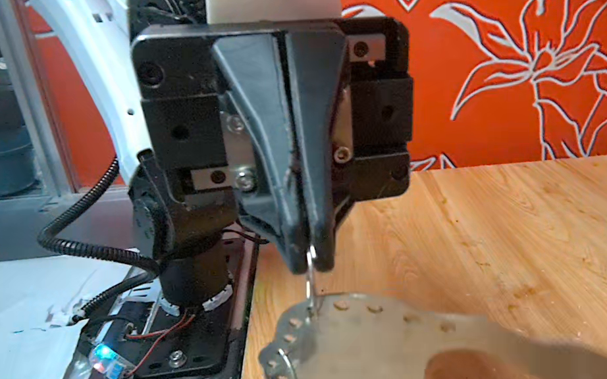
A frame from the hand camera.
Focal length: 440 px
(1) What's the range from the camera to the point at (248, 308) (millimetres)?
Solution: Around 472mm.
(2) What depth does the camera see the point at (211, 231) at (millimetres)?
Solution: It's about 430mm away.
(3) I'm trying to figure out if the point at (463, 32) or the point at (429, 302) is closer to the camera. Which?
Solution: The point at (429, 302) sits closer.
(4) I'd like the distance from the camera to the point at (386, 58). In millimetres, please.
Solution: About 178mm from the camera.
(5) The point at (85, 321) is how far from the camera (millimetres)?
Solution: Approximately 468mm.
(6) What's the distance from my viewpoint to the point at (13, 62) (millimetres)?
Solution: I'd estimate 683mm.
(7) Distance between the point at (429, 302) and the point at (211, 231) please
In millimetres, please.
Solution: Somewhere around 222mm.
